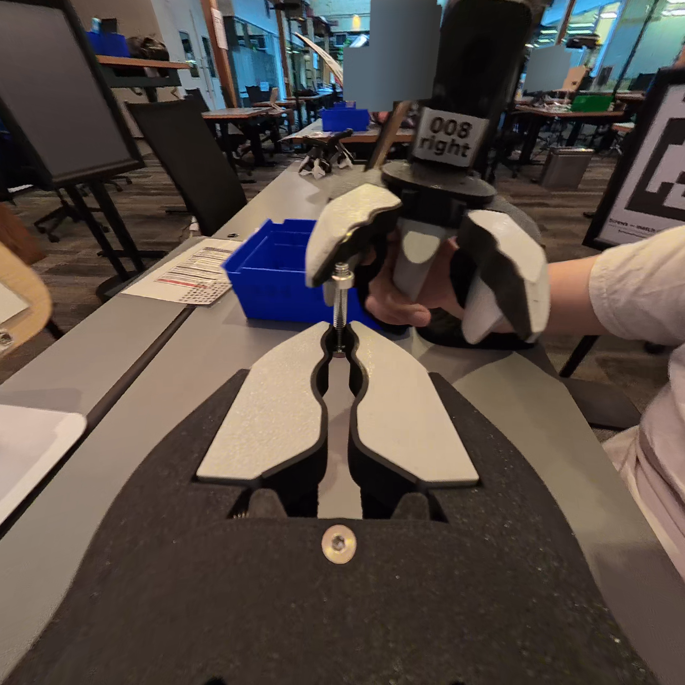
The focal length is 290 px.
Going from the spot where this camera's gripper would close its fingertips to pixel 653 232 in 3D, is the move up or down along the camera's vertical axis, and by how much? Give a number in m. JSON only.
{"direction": "up", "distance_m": 0.210}

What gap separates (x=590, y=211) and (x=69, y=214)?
5079mm

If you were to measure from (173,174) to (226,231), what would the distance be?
32.0 centimetres

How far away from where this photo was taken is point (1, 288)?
0.864 feet

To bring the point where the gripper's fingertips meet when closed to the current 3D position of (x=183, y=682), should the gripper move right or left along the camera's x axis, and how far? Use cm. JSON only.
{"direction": "left", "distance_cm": 1.9}

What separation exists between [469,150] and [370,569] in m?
0.227

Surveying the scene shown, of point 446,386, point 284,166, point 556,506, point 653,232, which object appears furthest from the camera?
point 284,166

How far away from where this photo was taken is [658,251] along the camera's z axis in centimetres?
28.7

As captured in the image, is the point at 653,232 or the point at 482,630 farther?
the point at 653,232

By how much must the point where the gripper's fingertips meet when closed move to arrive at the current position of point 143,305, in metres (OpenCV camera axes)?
(-0.366, -0.060, 0.386)

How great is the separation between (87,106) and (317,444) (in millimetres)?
993

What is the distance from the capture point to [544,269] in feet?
0.389

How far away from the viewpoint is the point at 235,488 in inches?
2.43

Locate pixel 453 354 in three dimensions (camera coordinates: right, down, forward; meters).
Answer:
(0.165, 0.018, 0.427)

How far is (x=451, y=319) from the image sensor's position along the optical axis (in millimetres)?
457

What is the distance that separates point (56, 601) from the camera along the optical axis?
8.82 inches

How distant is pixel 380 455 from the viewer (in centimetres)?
6.9

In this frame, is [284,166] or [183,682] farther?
[284,166]

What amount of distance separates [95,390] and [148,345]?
93 mm

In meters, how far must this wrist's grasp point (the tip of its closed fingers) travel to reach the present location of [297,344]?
0.040

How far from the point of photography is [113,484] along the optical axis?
0.289 m

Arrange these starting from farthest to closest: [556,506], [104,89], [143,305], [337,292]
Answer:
1. [104,89]
2. [143,305]
3. [337,292]
4. [556,506]

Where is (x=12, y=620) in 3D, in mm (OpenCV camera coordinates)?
(-248, 209, 216)

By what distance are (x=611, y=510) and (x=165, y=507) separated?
37.7 centimetres

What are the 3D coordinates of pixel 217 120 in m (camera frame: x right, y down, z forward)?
(-1.540, -2.740, 3.540)

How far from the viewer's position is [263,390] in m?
0.087

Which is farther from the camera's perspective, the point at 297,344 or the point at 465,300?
the point at 465,300
